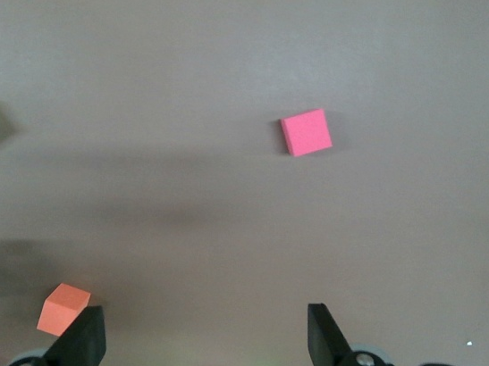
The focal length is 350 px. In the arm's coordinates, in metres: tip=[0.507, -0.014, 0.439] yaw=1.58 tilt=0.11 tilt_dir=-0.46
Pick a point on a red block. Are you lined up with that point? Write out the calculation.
Red block: pixel (307, 131)
Spot straight below the gripper: (233, 164)
Error right in the picture: about 0.115 m
Error up in the picture: about 0.057 m
Picture right, in the arm's axes = (cos(yaw), sin(yaw)) = (cos(1.58), sin(1.58)) = (-0.009, 1.000)
Picture up, in the arm's axes = (-sin(yaw), cos(yaw)) = (-1.000, -0.009)
Move = error right * picture right + error up * picture up = 0.115 * (-0.009, 1.000) + 0.057 * (-1.000, -0.009) = (-0.058, 0.114) m
Goal = tip + move = (0.507, -0.014) + (-0.058, 0.114) = (0.449, 0.100) m
Length of the move = sqrt((-0.058)^2 + 0.114^2) = 0.128 m
Lined up (within 0.02 m)? 0.128 >= 0.02, so no
